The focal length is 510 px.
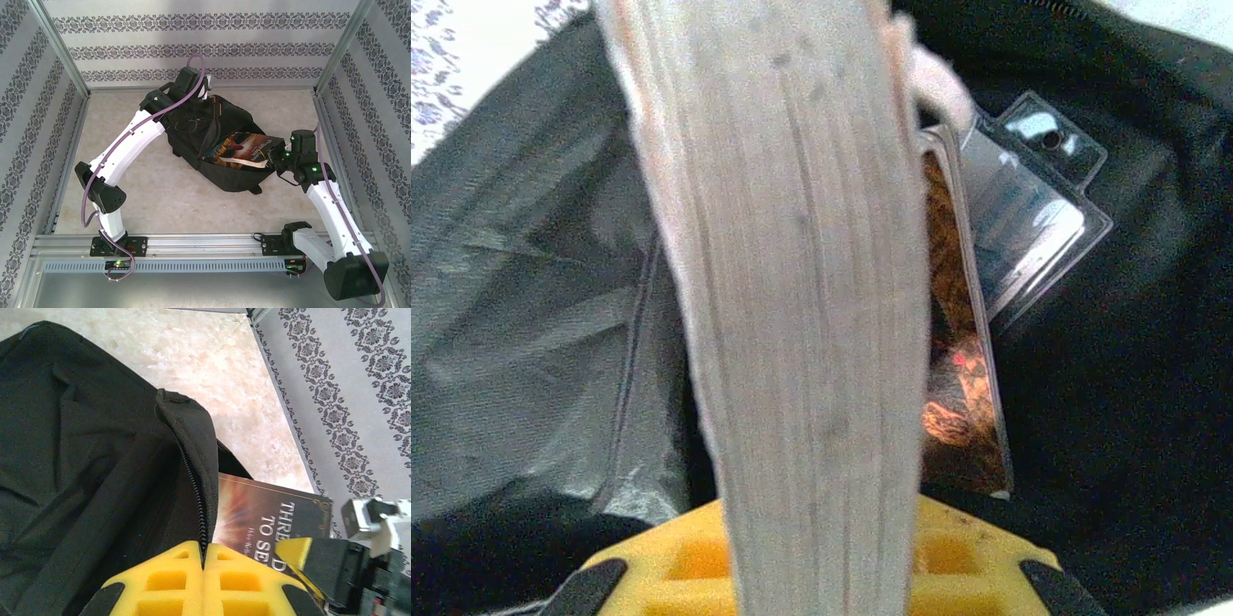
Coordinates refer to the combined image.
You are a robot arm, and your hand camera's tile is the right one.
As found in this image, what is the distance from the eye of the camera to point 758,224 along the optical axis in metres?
0.054

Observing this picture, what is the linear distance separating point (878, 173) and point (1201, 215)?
19.6 cm

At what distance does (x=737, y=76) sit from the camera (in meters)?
0.052

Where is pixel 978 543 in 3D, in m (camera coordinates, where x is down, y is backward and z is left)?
(0.031, -0.067, -0.021)

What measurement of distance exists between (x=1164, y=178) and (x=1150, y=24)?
2.23 inches

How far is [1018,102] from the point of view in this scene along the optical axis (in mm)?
223

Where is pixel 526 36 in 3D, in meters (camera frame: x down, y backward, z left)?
(-0.270, -0.487, 0.288)

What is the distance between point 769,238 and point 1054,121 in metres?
0.206

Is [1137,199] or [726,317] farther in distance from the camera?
[1137,199]

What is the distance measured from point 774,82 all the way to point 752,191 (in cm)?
1.1

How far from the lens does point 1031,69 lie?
0.217m

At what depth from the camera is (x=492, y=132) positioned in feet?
0.530

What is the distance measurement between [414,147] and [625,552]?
0.653 metres

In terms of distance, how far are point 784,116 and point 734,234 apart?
13 millimetres

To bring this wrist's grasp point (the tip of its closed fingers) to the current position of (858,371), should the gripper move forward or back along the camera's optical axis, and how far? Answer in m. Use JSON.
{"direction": "back", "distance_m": 0.046}

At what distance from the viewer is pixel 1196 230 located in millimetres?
193

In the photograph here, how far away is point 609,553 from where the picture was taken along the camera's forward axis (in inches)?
2.60

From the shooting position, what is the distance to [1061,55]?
0.673 ft

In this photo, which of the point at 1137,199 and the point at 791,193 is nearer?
the point at 791,193

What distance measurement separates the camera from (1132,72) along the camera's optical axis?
0.191 meters

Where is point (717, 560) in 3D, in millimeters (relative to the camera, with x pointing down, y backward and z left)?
(35, -71, 15)

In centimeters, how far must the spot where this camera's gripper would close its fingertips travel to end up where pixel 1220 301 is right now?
16.6

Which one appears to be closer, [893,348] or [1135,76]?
[893,348]

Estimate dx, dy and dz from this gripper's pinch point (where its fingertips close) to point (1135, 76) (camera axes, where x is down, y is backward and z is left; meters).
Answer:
(-0.126, -0.098, -0.120)
